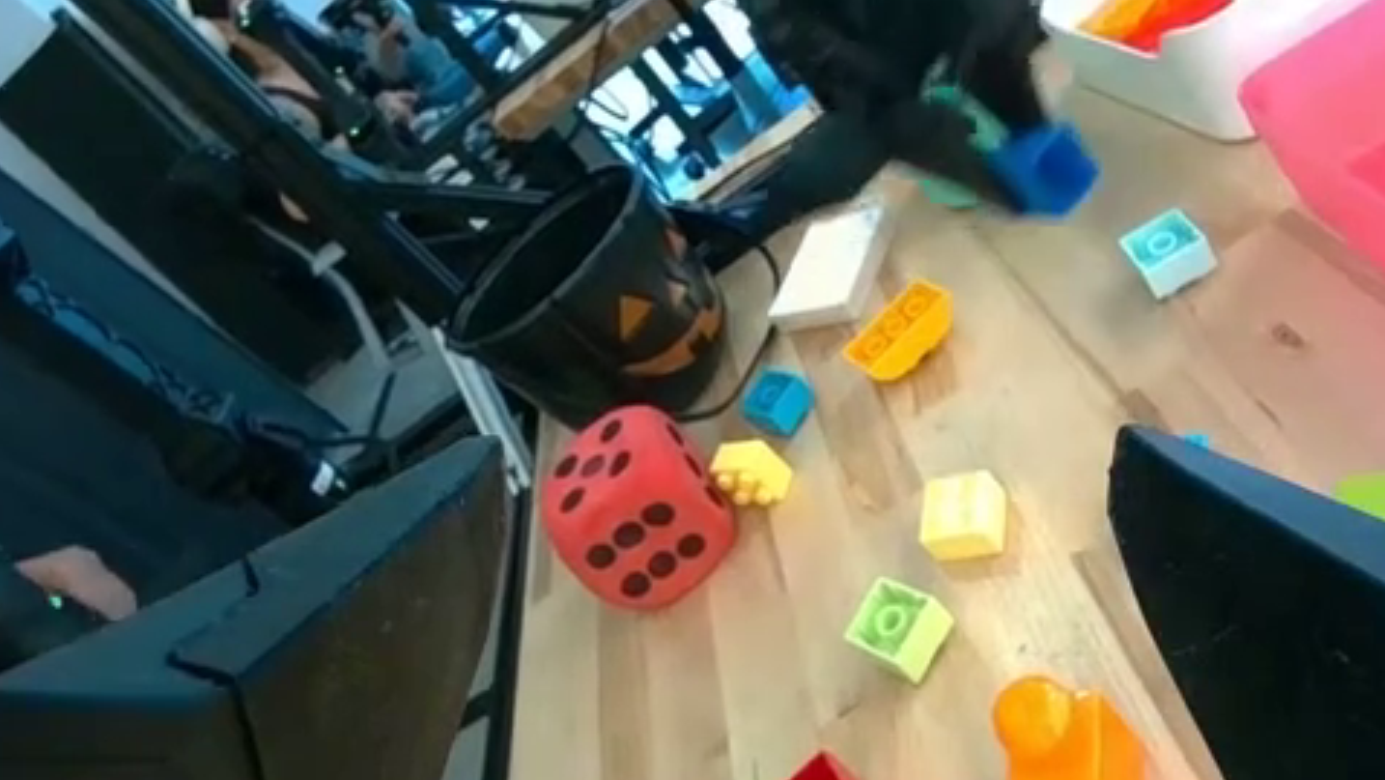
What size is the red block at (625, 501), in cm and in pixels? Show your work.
Actual span ≈ 10.7 cm
Edge pixels: (579, 432), (685, 591)
Apparent span = √((685 − 579)² + (591 − 432)²) = 191 px
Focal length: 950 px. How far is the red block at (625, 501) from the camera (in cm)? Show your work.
Distance = focal length × actual span / apparent span = 950 × 10.7 / 191 = 53.2 cm
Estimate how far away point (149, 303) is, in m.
3.302
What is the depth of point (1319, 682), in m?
0.075
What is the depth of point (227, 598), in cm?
6.8
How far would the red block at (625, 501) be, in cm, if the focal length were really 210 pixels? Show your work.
Distance = focal length × actual span / apparent span = 210 × 10.7 / 191 = 11.8 cm
